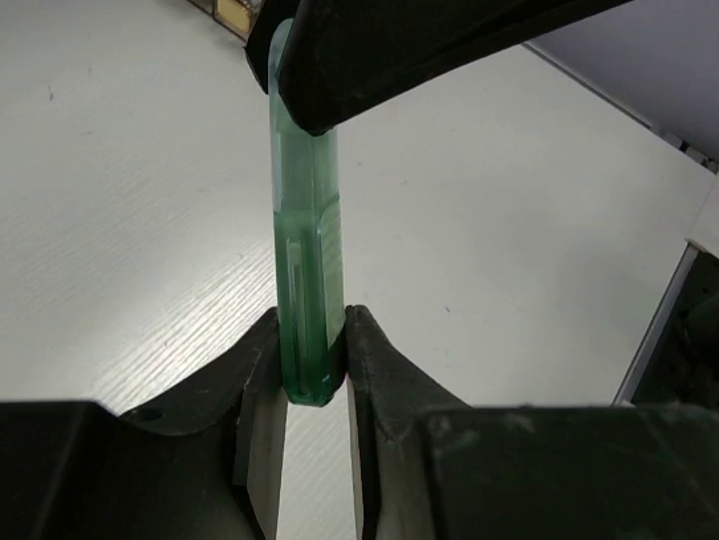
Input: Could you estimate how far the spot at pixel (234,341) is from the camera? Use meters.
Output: About 0.354 meters
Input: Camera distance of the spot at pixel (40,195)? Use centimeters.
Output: About 37.0 centimeters
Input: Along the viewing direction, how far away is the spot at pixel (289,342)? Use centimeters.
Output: About 12.2 centimeters
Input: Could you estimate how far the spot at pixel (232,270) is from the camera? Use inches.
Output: About 14.9 inches
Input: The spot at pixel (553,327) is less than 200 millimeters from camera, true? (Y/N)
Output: N
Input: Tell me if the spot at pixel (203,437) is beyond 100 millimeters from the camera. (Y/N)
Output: N
